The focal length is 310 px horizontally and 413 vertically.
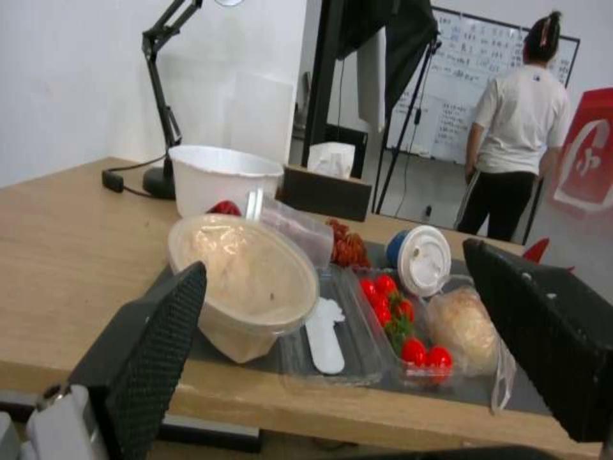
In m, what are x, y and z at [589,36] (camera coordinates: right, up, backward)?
(2.307, 1.228, -2.507)

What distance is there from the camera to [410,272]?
1.540ft

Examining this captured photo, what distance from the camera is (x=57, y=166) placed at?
820mm

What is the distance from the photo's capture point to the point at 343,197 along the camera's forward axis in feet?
2.510

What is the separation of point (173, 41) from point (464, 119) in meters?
2.449

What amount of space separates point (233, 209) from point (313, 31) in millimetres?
2291

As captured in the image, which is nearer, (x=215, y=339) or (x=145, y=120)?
(x=215, y=339)

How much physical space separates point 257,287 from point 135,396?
28.7 centimetres

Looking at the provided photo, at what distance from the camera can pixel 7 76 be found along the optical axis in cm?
76.3

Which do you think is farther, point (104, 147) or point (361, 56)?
point (361, 56)

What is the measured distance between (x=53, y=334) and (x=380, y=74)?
1214 mm

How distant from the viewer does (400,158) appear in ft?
9.514

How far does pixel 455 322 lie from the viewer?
0.352 metres

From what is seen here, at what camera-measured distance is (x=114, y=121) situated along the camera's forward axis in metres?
0.801

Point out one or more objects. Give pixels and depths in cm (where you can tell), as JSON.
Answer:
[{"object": "white lid", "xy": [423, 259], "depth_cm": 47.0}, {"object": "lidded round container", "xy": [246, 281], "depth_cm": 37.0}, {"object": "clear plastic bag", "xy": [463, 329]}]

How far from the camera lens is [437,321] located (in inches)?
14.72

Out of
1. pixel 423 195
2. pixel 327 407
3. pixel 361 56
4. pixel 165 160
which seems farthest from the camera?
pixel 423 195

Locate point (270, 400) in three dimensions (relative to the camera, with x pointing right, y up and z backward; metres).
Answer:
(-0.031, -0.105, -0.263)
